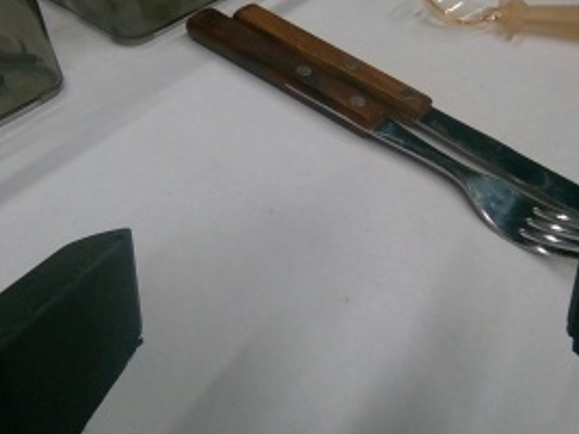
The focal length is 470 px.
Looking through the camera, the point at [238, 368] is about 13 centimetres away.
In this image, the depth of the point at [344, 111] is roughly 18 centimetres.
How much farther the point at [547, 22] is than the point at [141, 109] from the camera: 5 centimetres.
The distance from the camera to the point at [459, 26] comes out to 24 centimetres.
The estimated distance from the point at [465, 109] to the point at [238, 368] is 15 centimetres.
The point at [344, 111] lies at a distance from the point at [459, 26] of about 11 centimetres.
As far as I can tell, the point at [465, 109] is 20 centimetres from the camera.
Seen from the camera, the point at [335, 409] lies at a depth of 12 centimetres.
